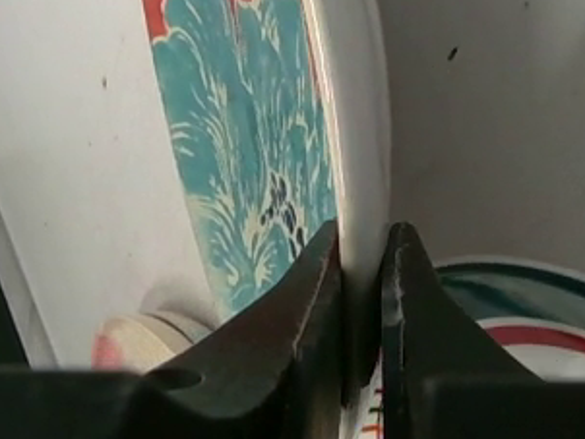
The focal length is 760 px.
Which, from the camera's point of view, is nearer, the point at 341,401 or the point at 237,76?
the point at 341,401

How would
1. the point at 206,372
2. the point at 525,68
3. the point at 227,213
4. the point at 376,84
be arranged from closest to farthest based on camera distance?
the point at 206,372 < the point at 376,84 < the point at 525,68 < the point at 227,213

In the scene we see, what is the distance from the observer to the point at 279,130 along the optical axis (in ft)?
0.729

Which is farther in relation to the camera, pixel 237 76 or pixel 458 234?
pixel 237 76

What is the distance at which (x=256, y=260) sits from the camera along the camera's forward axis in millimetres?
261

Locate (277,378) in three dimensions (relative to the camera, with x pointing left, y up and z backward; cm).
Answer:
(0.1, -1.6, -7.8)

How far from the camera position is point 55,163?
53.4cm

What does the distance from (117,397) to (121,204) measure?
1.332 feet

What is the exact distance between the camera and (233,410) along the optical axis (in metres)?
0.061

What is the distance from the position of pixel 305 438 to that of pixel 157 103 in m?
0.283

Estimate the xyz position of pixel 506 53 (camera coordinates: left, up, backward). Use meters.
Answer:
(-0.050, 0.039, -0.172)

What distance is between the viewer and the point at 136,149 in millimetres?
398

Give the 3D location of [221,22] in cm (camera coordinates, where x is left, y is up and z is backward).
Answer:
(2.2, 6.2, -24.0)

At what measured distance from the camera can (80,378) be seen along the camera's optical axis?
42 mm

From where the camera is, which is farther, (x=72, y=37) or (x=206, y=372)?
(x=72, y=37)

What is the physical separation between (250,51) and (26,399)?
19.8 centimetres

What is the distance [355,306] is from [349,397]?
16 millimetres

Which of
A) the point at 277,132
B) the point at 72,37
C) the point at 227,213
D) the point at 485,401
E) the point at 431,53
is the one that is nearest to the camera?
the point at 485,401

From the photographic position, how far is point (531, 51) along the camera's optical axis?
166 millimetres

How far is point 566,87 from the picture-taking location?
0.525 feet

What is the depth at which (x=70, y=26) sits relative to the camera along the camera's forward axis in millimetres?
440

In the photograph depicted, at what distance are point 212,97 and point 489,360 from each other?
0.657 feet

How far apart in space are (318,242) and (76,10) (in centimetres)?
34.0
